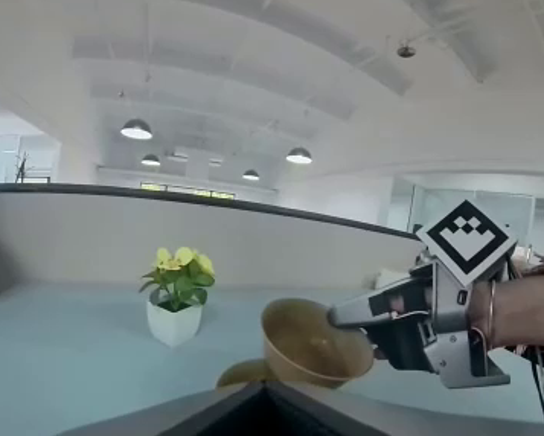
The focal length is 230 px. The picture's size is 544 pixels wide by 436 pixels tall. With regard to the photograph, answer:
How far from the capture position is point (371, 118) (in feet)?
14.58

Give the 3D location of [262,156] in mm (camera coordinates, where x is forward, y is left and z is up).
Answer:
(6123, 233, 1643)

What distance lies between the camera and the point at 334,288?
811 mm

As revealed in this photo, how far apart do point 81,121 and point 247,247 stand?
537.9cm

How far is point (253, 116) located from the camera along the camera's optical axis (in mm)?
5031

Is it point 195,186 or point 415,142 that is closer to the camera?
point 415,142

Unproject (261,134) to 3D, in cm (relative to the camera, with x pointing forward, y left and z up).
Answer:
(562.6, 24.9, 204.7)

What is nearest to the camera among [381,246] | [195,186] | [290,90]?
[381,246]

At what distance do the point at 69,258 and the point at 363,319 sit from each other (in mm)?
670

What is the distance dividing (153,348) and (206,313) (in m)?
0.17

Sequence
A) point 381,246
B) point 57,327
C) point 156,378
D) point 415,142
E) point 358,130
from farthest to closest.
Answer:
point 358,130 → point 415,142 → point 381,246 → point 57,327 → point 156,378

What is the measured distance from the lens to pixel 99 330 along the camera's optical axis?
11.74 inches

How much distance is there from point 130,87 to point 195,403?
5306 mm

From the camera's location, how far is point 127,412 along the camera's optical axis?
161mm

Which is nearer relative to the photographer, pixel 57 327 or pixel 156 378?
pixel 156 378

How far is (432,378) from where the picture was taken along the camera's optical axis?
291 millimetres

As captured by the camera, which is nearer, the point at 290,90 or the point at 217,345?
the point at 217,345

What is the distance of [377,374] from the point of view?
302mm

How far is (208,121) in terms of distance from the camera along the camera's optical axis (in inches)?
199.57

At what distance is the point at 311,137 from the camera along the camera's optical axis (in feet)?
18.98

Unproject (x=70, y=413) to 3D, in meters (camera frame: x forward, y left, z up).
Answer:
(0.132, 0.210, -0.191)

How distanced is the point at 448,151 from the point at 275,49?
311.6cm

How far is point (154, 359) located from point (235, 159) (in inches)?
241.43
